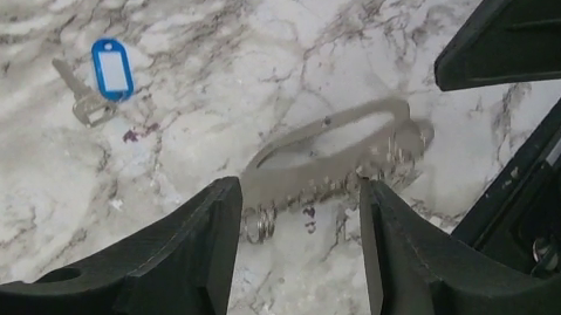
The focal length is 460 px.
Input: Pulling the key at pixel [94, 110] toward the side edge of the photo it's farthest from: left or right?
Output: right
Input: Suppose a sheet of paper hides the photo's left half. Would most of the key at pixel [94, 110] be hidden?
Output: yes
